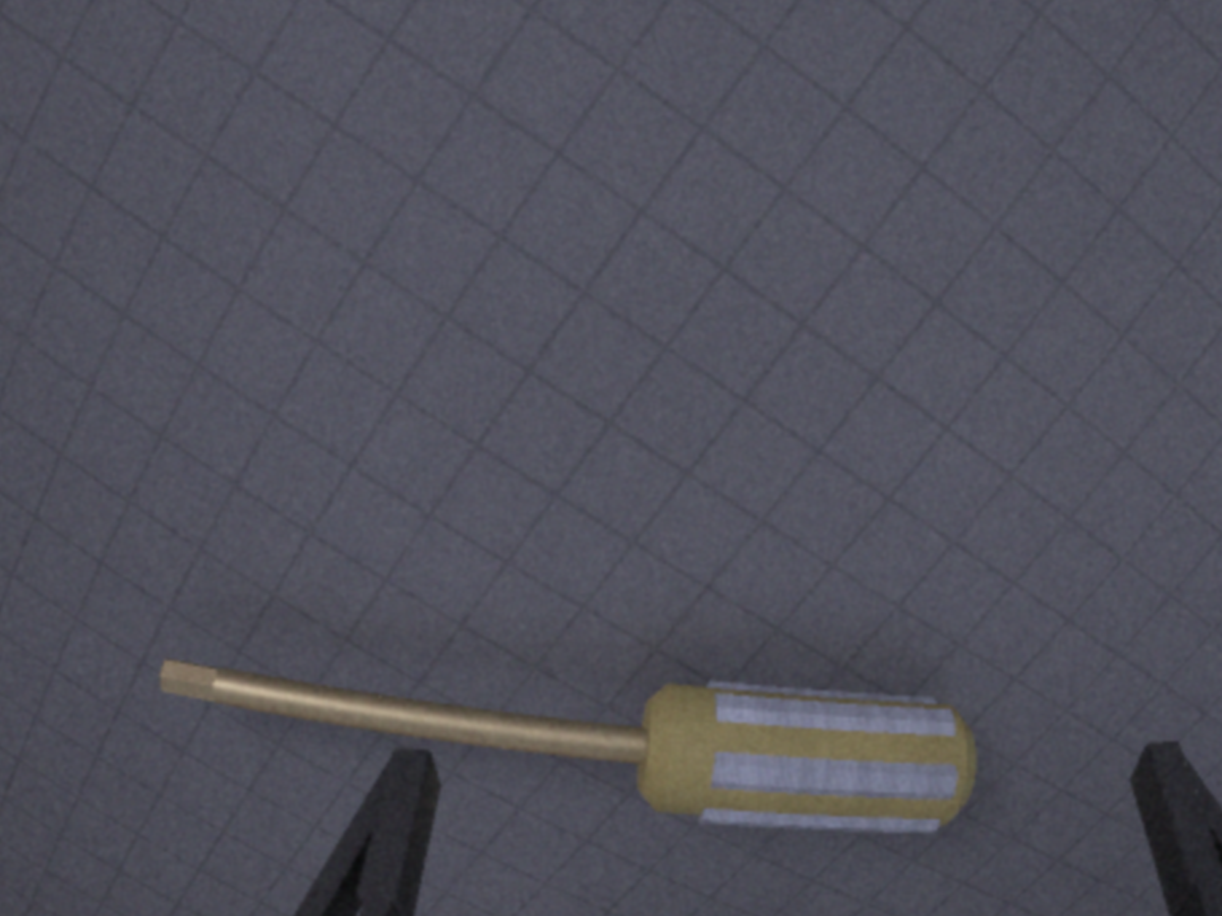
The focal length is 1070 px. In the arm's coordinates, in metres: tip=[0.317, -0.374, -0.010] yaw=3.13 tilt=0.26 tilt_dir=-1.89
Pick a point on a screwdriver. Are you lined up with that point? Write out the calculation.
Screwdriver: pixel (688, 745)
Going straight down, the gripper lands at: (746, 556)
Gap right in the picture ≈ -0.011 m
Gap up in the picture ≈ -0.023 m
Picture right, in the arm's axes = (cos(yaw), sin(yaw)) = (cos(3.13), sin(3.13)) = (-1.000, 0.012)
Picture up, in the arm's axes = (-sin(yaw), cos(yaw)) = (-0.012, -1.000)
Move = gap right × picture right + gap up × picture up = -0.011 × (-1.000, 0.012) + (-0.023) × (-0.012, -1.000) = (0.011, 0.023) m
Target = tip + move = (0.317, -0.374) + (0.011, 0.023) = (0.328, -0.351) m
Length of the move = √(0.011² + 0.023²) = 0.025 m
Lined up (within 0.02 m)? 0.025 ≥ 0.02, so no
